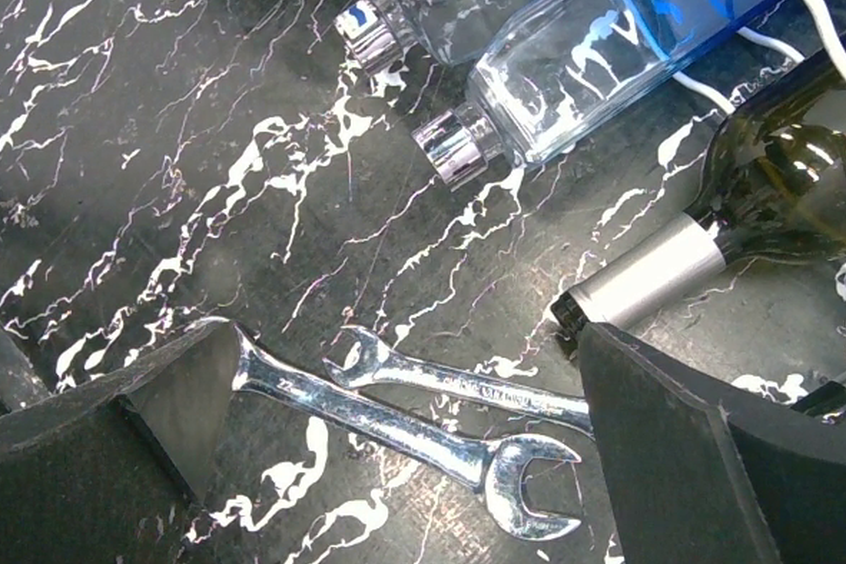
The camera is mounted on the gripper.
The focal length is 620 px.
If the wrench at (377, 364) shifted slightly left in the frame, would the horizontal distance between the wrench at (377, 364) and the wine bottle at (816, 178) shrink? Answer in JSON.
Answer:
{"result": "no"}
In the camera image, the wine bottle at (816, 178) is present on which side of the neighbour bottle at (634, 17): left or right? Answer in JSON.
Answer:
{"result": "right"}
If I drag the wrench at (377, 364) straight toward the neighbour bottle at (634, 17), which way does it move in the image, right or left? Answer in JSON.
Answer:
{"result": "right"}
